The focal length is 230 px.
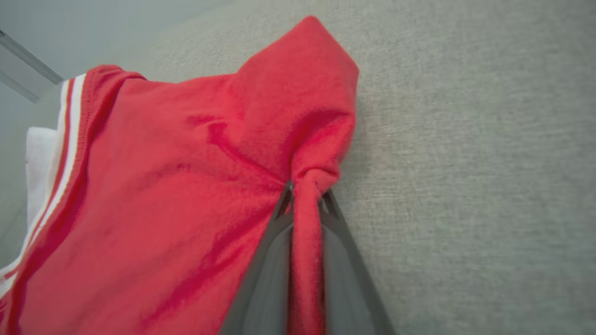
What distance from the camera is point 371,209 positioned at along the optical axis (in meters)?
0.098

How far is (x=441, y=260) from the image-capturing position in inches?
3.26

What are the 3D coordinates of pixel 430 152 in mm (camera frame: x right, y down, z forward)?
(60, -6, 102)

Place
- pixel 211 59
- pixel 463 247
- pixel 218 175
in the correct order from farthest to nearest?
pixel 211 59, pixel 218 175, pixel 463 247

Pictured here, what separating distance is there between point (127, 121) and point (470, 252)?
17.6 centimetres

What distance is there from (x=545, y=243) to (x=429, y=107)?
2.77 inches

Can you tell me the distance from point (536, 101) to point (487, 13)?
7.5 cm

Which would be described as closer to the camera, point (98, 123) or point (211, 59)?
point (98, 123)

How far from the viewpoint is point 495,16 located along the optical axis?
13.1 cm

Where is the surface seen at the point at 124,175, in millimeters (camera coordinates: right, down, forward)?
(-87, 5, 117)

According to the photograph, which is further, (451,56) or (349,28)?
(349,28)

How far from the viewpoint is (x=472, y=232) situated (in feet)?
0.273

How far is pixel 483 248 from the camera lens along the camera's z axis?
0.263 feet

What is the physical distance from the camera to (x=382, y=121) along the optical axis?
0.383 feet

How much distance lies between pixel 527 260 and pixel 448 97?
7.7 cm

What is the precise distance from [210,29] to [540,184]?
0.303m

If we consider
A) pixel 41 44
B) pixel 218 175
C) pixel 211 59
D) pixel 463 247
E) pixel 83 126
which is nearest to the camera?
pixel 463 247

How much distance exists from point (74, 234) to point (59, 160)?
0.052 m

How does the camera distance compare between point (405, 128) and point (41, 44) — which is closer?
point (405, 128)

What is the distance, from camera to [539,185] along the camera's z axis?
0.083 metres

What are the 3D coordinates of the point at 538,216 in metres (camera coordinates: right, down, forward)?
(0.089, 0.018, 0.079)

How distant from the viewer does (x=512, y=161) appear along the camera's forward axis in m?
0.090

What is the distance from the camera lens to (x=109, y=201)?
0.373ft
